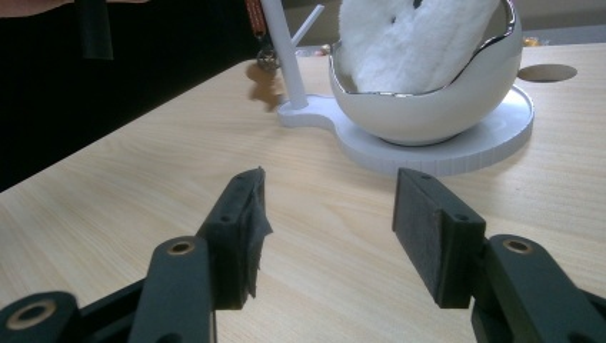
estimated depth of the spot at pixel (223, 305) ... 8 centimetres
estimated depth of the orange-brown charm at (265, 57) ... 33 centimetres
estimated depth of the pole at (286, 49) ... 33 centimetres
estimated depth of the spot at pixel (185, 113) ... 49 centimetres
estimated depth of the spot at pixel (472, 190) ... 21 centimetres
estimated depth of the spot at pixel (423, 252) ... 8 centimetres
